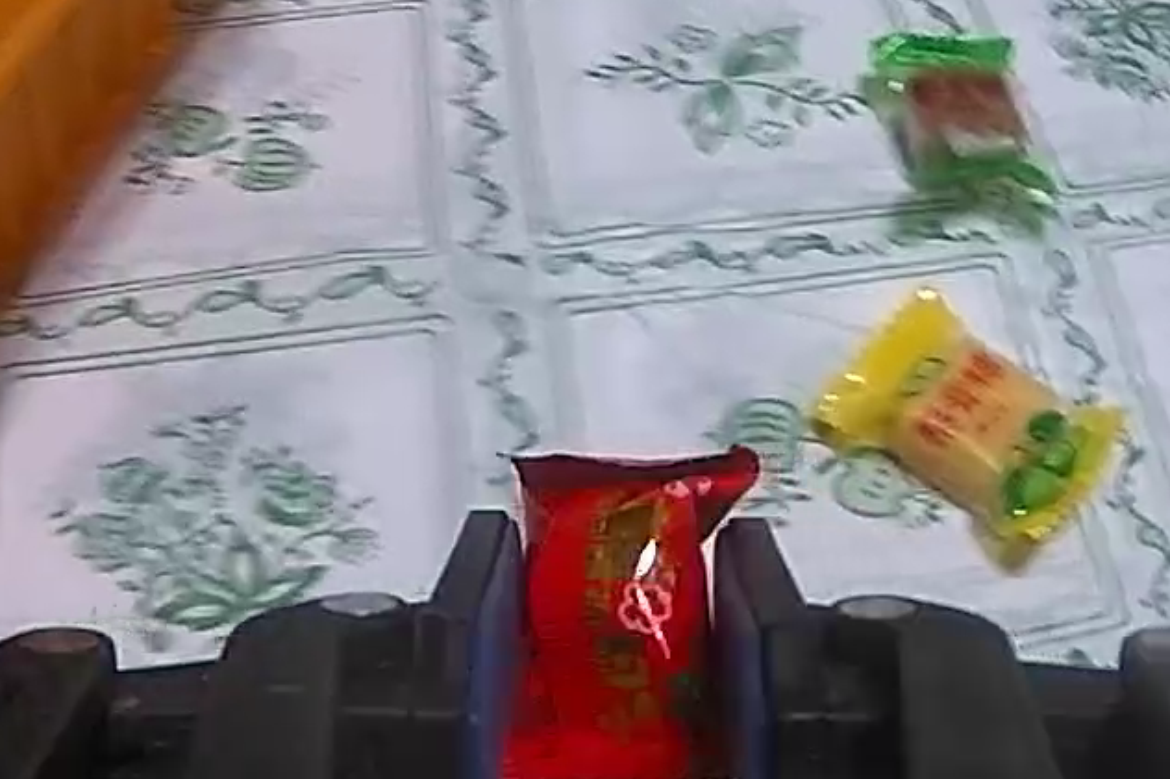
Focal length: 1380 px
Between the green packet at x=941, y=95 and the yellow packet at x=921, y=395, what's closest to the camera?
The yellow packet
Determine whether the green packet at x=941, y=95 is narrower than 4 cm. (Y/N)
Y
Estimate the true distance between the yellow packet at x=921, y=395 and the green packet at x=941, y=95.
Around 6.7 cm
